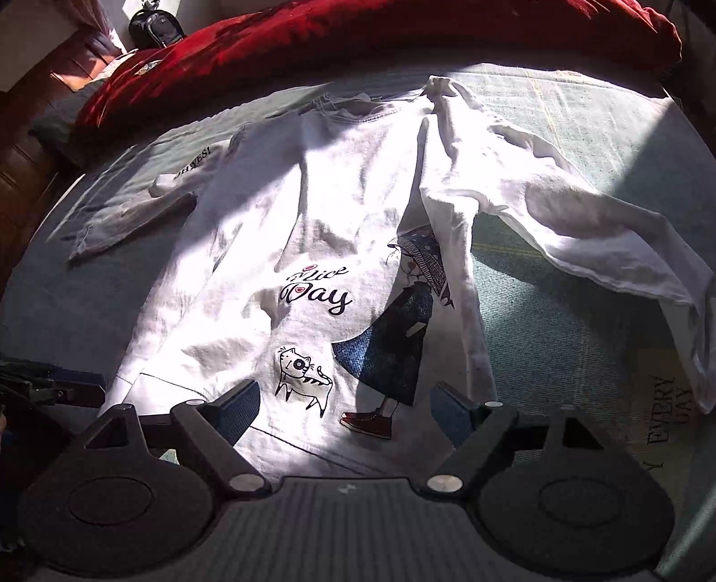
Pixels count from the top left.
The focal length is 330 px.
**What's the z-distance of the point at [330, 242] from the camera? In cm, please. Reply in plain English.**
I'd estimate 31.1 cm.

**What's the z-distance of the red pillow at [358, 39] from the camera? In cm, please. Reply in plain English.**
I'd estimate 51.5 cm.

**What's the z-distance of the white shirt at [322, 233] from the camera? In cm, please. Reply in plain English.**
I'd estimate 31.7 cm.

**What's the z-distance of the point at [248, 339] from the camera? In cm, please. Reply in plain English.**
I'd estimate 27.7 cm.

**What's the z-distance of the point at [562, 104] from the camera? In cm, please. Reply in plain English.**
I'd estimate 35.3 cm.

**What's the z-distance of the point at [361, 364] from the camera? In cm, please. Reply in plain English.**
I'd estimate 25.1 cm.

**What is the depth value of the point at [437, 271]? In cm, please. Reply in plain English.**
26.4 cm.

